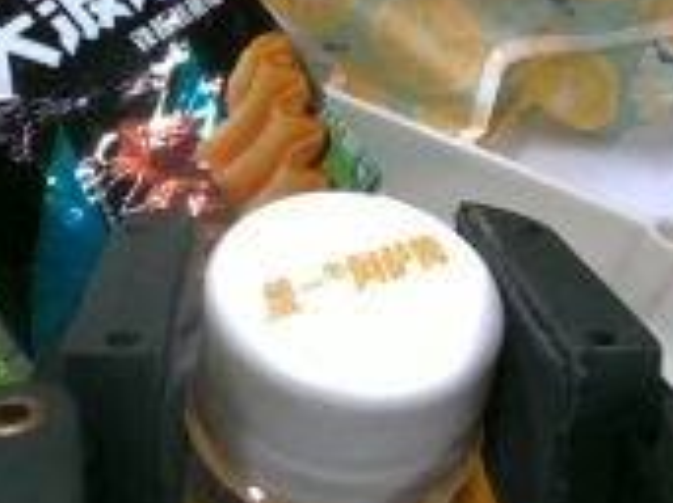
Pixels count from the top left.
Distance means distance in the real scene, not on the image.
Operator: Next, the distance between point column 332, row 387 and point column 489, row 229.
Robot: About 3.1cm.
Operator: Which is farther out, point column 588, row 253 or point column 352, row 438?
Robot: Point column 588, row 253.
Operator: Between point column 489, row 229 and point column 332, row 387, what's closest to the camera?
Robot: Point column 332, row 387.
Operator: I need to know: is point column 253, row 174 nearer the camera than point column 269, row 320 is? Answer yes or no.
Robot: No.
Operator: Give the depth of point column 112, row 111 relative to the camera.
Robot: About 21.7cm.
